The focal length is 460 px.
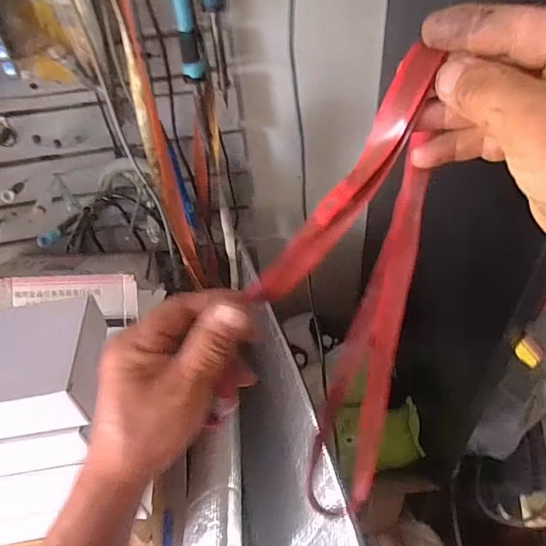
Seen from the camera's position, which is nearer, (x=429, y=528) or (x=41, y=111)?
(x=41, y=111)

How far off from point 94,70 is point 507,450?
2.591ft

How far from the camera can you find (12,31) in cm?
47.9

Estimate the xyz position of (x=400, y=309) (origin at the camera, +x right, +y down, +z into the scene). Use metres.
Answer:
(0.099, 0.028, 0.358)

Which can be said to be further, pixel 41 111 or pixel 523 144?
pixel 41 111

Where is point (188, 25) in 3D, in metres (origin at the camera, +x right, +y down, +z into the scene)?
(-0.087, -0.255, 0.478)

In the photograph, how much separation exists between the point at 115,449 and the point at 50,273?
0.42 meters

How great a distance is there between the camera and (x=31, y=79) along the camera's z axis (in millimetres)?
552

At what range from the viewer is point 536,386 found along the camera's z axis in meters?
0.67

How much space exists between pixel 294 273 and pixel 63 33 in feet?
1.36

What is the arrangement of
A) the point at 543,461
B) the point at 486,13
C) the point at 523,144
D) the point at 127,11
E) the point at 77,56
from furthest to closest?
the point at 543,461
the point at 77,56
the point at 127,11
the point at 486,13
the point at 523,144

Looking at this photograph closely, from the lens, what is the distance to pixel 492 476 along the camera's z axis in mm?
752

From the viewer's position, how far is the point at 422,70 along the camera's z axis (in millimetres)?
251

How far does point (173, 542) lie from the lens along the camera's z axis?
64.4 centimetres

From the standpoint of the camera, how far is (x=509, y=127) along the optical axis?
20.7 centimetres

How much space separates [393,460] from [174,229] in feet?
1.54

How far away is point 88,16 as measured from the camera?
19.16 inches

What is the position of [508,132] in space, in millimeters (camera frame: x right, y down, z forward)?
(105, -63, 207)

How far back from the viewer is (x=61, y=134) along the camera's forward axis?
62.2cm

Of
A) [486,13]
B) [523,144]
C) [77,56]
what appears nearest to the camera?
[523,144]

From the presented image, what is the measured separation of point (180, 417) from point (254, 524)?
1.872 ft

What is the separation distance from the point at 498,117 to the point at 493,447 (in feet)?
2.21
